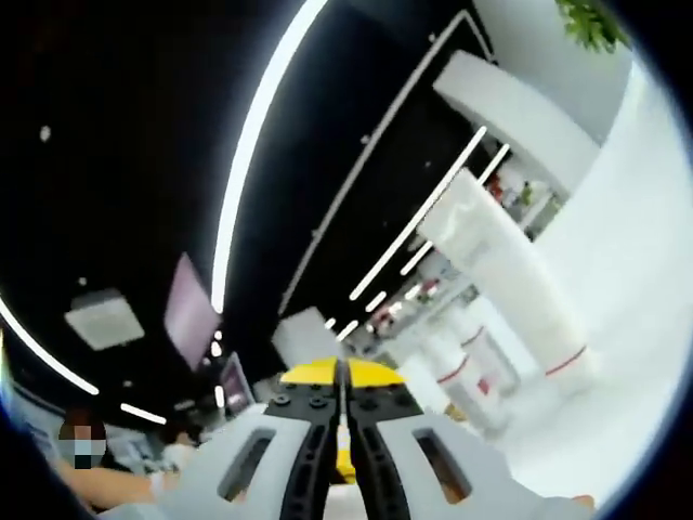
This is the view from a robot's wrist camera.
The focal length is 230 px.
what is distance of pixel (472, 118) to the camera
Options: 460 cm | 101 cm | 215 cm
215 cm
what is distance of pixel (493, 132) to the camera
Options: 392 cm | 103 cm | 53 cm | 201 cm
201 cm
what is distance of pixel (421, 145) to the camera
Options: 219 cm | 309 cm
309 cm
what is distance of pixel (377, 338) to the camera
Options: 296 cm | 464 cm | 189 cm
464 cm
